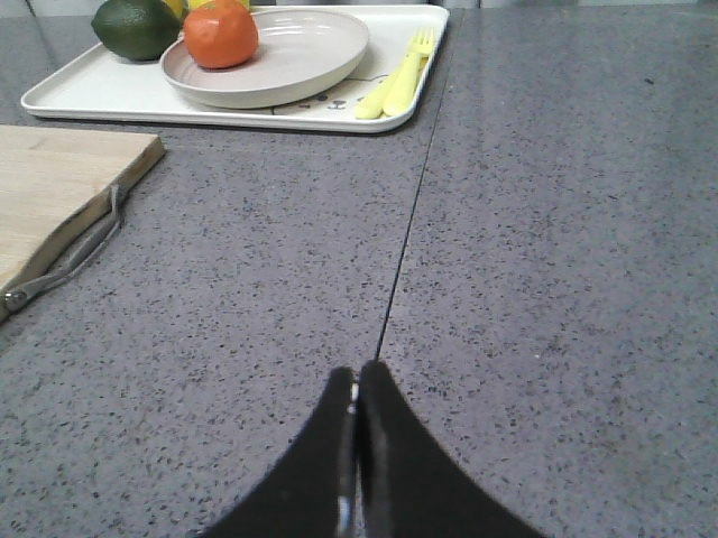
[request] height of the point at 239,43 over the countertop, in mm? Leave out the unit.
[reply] 32
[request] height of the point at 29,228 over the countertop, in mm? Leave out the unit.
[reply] 17
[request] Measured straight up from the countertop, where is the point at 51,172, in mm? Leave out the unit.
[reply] 16
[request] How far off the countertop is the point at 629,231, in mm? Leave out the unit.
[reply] 0
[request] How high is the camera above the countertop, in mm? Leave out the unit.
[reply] 223
